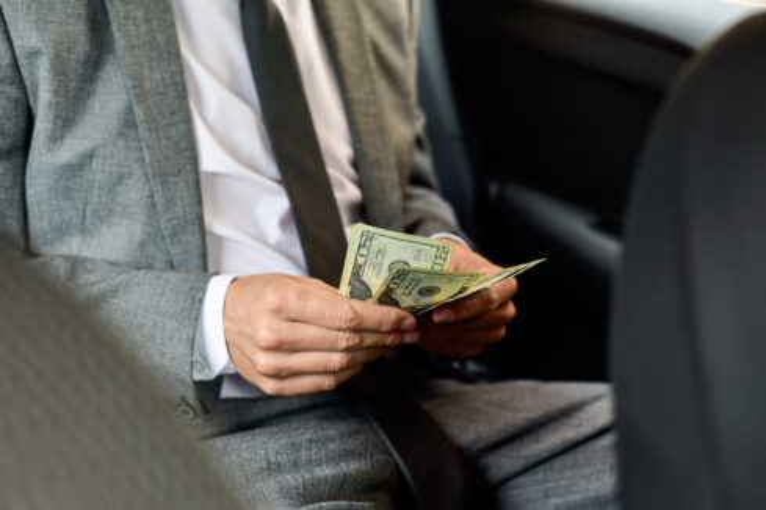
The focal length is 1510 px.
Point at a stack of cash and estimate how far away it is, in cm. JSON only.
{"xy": [409, 271], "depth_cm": 125.8}
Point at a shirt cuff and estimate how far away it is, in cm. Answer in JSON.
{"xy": [212, 334], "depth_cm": 140.1}
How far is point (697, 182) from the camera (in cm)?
93.3
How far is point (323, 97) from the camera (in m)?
1.567
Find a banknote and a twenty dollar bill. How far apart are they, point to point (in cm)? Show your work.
Banknote: at (487, 282), depth ≈ 128.6 cm
Twenty dollar bill: at (386, 257), depth ≈ 135.5 cm
Offset in the image plane ≈ 8.9 cm
Depth offset = 135.5 − 128.6 = 6.9 cm
Straight-line distance = √(offset in the image plane² + depth offset²) = √(8.9² + 6.9²) = 11.3 cm
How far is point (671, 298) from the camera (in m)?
0.935
